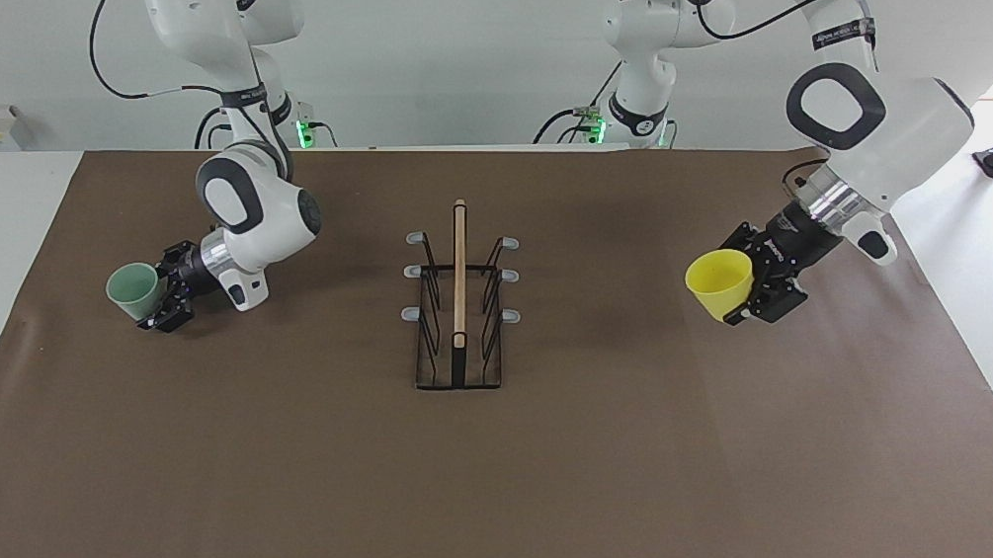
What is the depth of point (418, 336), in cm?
99.1
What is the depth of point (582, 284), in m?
1.062
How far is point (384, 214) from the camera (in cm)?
114.5
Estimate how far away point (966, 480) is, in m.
0.880
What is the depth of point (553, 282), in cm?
106.3
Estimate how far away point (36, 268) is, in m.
1.052
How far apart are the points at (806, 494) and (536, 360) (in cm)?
42.1
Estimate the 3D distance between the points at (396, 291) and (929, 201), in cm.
106.8
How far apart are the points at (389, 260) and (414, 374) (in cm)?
23.0
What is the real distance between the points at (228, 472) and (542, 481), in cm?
44.7
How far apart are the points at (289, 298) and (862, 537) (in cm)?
91.7
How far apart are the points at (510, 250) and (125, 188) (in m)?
0.751
